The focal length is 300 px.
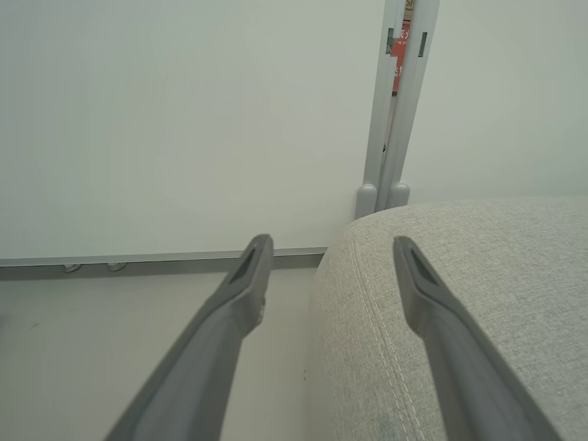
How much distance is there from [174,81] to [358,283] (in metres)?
0.449

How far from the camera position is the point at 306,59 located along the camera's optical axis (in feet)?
1.630

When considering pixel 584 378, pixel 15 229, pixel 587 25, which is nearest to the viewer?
pixel 584 378

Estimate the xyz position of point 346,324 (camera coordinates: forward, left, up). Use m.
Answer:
(0.240, -0.043, -0.087)

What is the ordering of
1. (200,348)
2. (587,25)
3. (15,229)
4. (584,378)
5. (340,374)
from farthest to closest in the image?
(15,229), (587,25), (340,374), (584,378), (200,348)

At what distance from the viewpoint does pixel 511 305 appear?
184mm

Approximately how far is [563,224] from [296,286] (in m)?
0.547

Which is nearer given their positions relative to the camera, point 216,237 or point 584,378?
point 584,378

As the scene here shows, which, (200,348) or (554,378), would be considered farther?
(554,378)

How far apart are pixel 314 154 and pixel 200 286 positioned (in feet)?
1.350

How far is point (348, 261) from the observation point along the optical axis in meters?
0.287

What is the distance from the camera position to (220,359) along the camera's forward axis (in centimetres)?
6.8

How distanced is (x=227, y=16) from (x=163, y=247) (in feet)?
1.514

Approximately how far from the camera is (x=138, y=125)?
545mm

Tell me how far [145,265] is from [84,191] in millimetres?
253

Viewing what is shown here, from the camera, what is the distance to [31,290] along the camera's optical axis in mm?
722

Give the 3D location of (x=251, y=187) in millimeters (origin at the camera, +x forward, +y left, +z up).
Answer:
(611, 83, 65)

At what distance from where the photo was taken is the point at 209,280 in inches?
28.98

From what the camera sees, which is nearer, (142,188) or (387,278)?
(387,278)

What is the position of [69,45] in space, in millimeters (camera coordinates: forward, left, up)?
(480, 335, 261)

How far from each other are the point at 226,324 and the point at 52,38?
1.976ft

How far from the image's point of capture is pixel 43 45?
479 millimetres

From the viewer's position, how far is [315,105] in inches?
20.99
